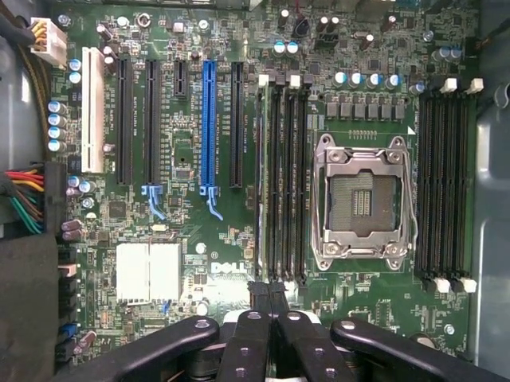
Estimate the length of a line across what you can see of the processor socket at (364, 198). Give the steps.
Physical size ≈ 8.3 cm
Opposite edges: (364, 148), (364, 258)
Size in the image = 258 - 148 = 110 px
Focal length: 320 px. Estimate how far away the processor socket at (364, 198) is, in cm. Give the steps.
Depth = focal length × physical size / size in the image = 320 × 8.3 / 110 = 24.1 cm
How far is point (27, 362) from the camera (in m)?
0.18
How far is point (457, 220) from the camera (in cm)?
24.1
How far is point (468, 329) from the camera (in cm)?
24.9
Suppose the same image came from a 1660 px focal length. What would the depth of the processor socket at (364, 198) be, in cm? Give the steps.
Depth = focal length × physical size / size in the image = 1660 × 8.3 / 110 = 125.3 cm
